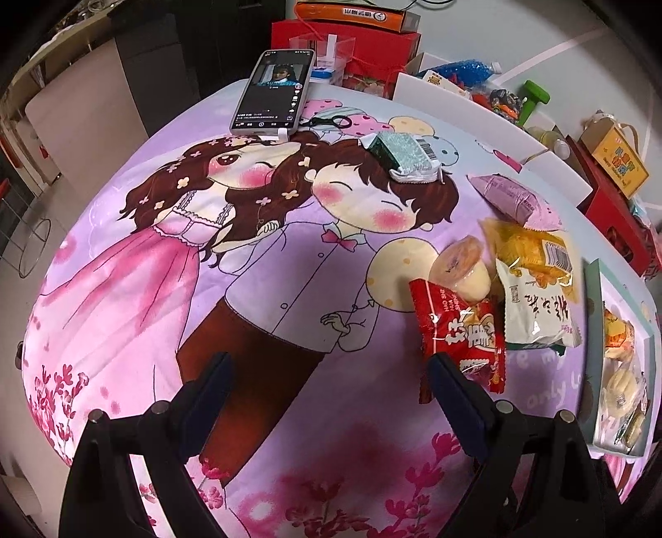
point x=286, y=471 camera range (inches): 4.8
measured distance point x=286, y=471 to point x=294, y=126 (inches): 11.8
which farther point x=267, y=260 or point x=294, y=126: point x=294, y=126
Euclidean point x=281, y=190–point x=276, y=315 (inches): 4.1
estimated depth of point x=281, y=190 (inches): 7.8
